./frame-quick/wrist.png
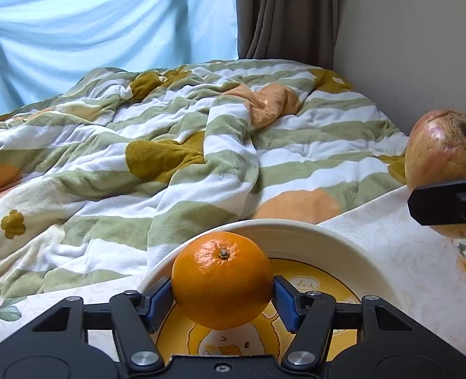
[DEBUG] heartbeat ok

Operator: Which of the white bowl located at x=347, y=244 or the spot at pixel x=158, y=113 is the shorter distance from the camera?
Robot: white bowl located at x=347, y=244
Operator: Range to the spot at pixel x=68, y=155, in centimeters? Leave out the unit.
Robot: 57.4
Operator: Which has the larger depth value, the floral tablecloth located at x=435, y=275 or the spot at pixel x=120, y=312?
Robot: floral tablecloth located at x=435, y=275
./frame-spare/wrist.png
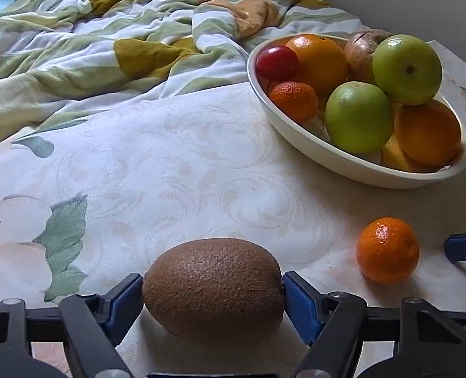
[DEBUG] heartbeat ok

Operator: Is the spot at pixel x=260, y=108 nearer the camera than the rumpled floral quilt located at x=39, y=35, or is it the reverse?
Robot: spot at pixel x=260, y=108
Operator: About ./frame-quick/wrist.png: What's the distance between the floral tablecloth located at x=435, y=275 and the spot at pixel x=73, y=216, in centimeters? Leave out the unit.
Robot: 59.6
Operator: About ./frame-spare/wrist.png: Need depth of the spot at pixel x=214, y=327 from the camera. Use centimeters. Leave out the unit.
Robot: 12.0
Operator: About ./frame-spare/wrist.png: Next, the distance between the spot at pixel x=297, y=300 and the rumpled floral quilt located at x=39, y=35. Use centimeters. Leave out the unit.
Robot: 79.3
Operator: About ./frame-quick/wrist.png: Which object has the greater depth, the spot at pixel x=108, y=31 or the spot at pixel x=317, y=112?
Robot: spot at pixel x=108, y=31
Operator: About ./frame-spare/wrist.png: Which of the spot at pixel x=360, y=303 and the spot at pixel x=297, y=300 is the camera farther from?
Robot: spot at pixel x=297, y=300
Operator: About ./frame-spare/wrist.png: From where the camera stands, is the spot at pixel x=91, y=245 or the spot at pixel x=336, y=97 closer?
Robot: spot at pixel x=91, y=245
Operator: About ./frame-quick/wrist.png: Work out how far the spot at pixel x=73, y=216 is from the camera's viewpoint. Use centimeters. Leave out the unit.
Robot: 47.1
